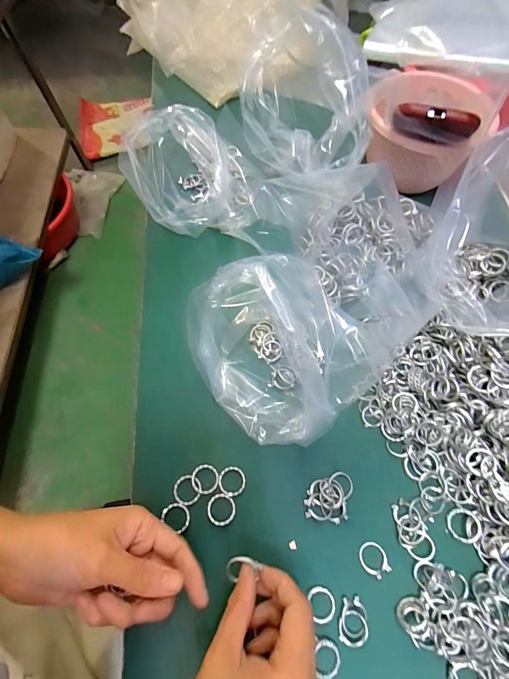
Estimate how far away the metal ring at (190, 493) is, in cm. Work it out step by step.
Opposite edges: (188, 474), (188, 507)
Actual size ≈ 2.9 cm
Apparent size = 507 - 474 = 33 px
Focal length ≈ 320 px
Distance from the camera = focal length * actual size / apparent size = 320 * 2.9 / 33 = 28.1 cm
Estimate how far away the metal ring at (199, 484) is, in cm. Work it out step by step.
Opposite edges: (205, 464), (205, 495)
Actual size ≈ 2.8 cm
Apparent size = 495 - 464 = 31 px
Distance from the camera = focal length * actual size / apparent size = 320 * 2.8 / 31 = 28.9 cm
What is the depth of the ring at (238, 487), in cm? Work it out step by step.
Opposite edges: (232, 465), (232, 496)
Actual size ≈ 2.7 cm
Apparent size = 496 - 465 = 31 px
Distance from the camera = focal length * actual size / apparent size = 320 * 2.7 / 31 = 27.9 cm
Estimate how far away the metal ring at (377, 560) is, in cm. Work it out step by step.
Opposite edges: (363, 543), (382, 579)
Actual size ≈ 3.2 cm
Apparent size = sqrt((382 - 363)^2 + (579 - 543)^2) = 41 px
Distance from the camera = focal length * actual size / apparent size = 320 * 3.2 / 41 = 25.0 cm
